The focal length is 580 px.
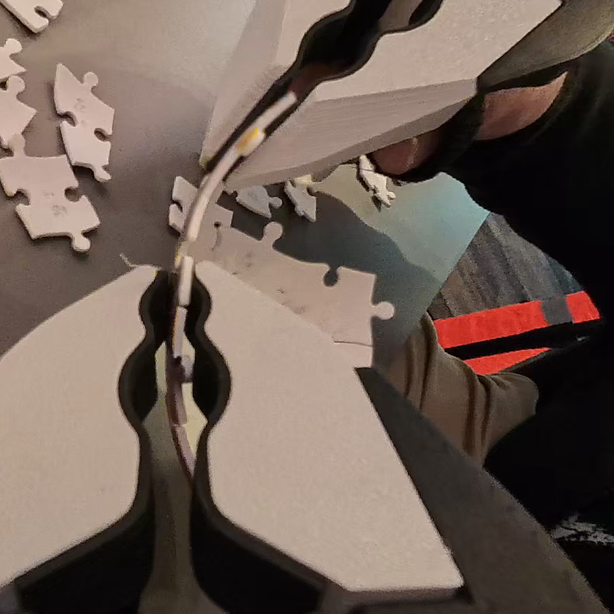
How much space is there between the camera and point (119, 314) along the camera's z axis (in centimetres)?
10.2

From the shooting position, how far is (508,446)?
0.39m

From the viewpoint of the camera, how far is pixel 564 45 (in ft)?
0.55

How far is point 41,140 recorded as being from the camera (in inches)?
7.08

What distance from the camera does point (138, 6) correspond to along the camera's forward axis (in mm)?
248

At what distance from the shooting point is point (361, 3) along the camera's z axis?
167mm

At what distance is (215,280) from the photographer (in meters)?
0.12

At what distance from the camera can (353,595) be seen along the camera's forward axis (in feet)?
0.21

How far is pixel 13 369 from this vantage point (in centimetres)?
8.5
